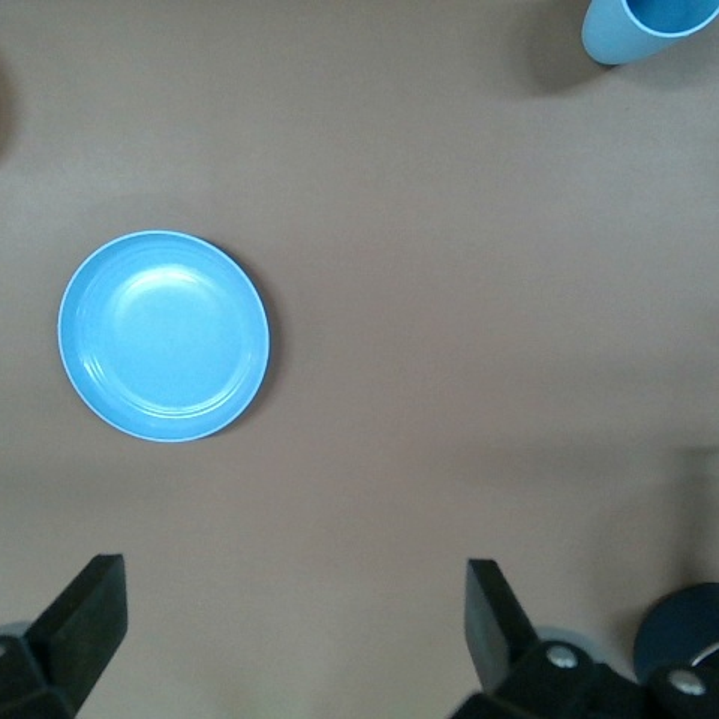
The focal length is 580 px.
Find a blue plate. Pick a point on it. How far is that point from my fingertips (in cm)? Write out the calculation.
Where the fingertips would meet: pixel (301, 572), depth ≈ 16.4 cm
Blue plate: pixel (164, 328), depth ≈ 55.6 cm
Forward = object depth − fingertip depth = 55.6 − 16.4 = 39.2 cm
Right of the fingertips ≈ -15.7 cm
Down from the fingertips ≈ -9.2 cm
Total distance = √(forward² + right² + down²) = √(39.2² + (-15.7)² + (-9.2)²) = 43.2 cm
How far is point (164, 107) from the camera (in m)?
0.52
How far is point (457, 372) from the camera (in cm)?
56.0
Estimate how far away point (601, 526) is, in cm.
58.7
